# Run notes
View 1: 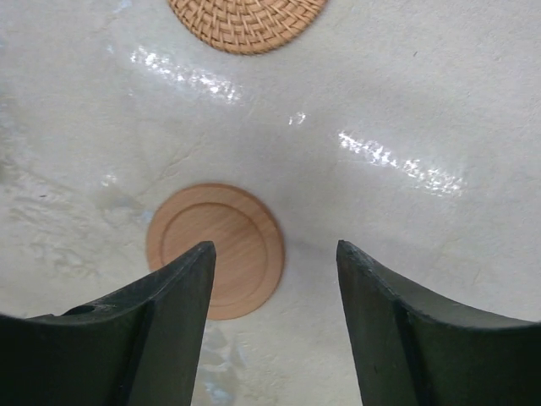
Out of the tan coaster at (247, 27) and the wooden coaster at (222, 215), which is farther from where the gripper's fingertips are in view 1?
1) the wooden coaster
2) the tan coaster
2) the tan coaster

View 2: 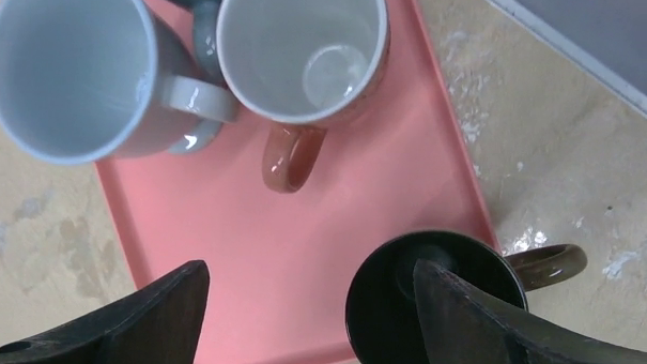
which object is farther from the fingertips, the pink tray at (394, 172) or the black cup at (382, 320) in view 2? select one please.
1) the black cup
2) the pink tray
2) the pink tray

